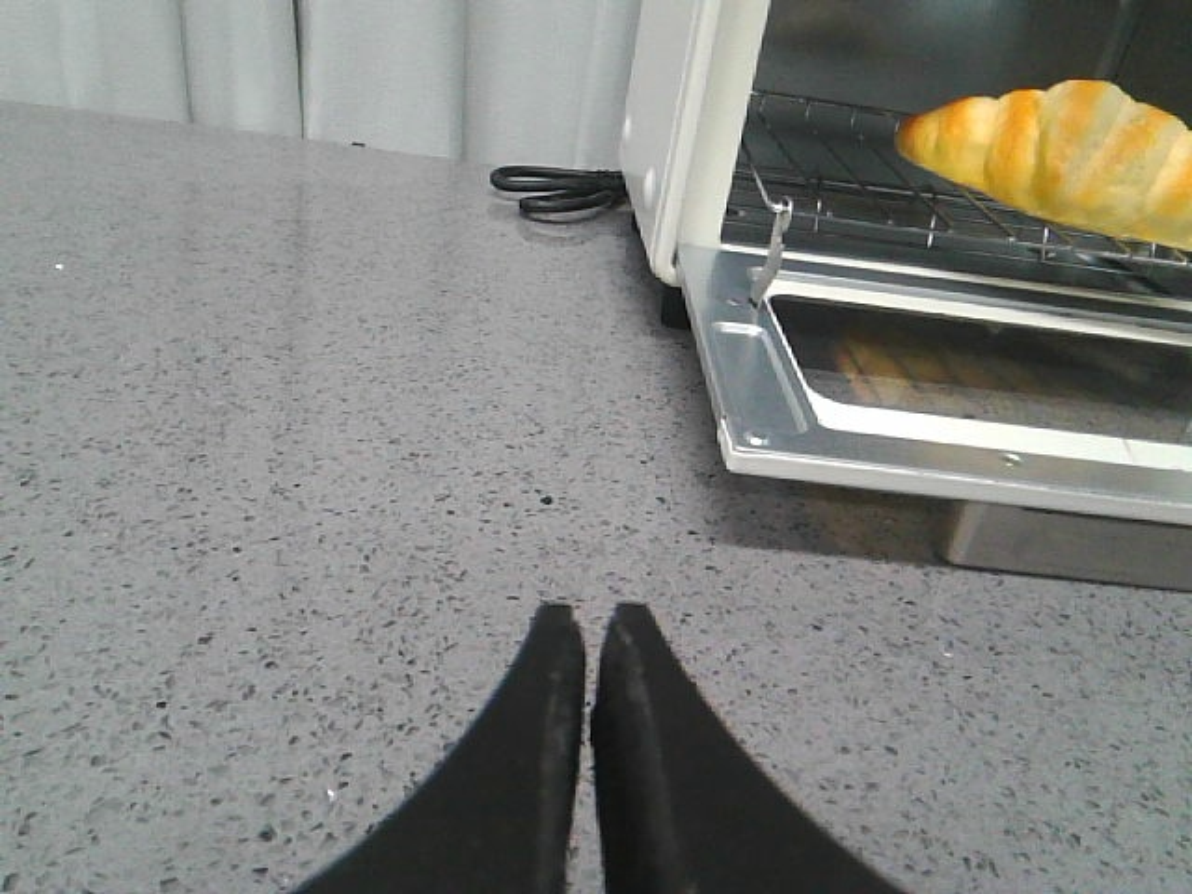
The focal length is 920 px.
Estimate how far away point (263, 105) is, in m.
0.61
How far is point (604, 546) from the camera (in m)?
0.26
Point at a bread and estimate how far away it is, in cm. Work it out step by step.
Pixel: (1062, 159)
Edge pixels: (1037, 219), (1070, 81)
Apparent size = √((1070 − 1037)² + (219 − 81)²) = 142 px
Physical size ≈ 5.3 cm
Depth = focal length × physical size ÷ apparent size = 920 × 5.3 ÷ 142 = 34.3 cm
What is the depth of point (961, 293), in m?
0.38
